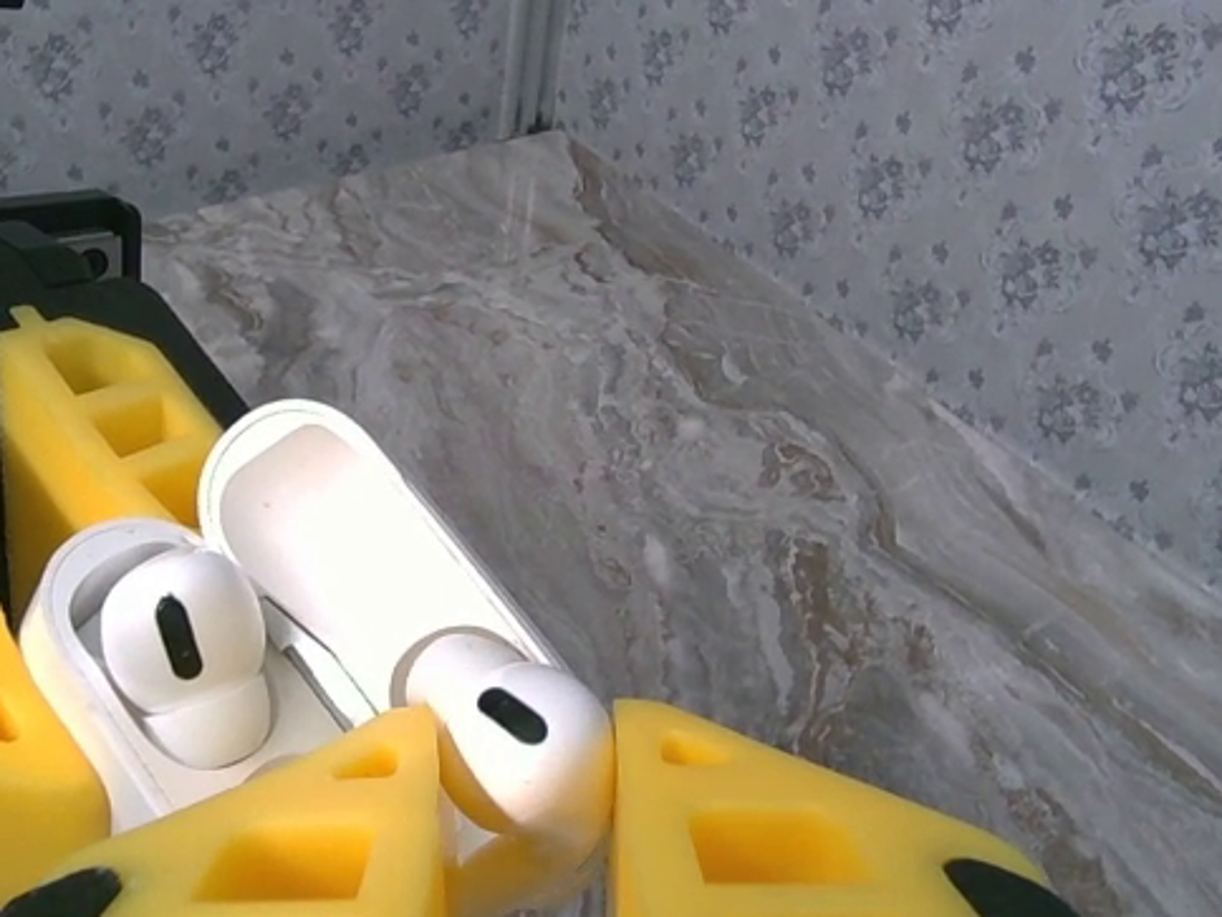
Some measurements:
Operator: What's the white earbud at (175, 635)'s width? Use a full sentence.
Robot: Side to side, the width of the white earbud at (175, 635) is about 15 millimeters.
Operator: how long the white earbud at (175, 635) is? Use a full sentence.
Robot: The longest visible dimension of the white earbud at (175, 635) is 22 millimeters.
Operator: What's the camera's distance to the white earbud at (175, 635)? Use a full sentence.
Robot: The estimated depth of the white earbud at (175, 635) from the camera is 93 millimeters.
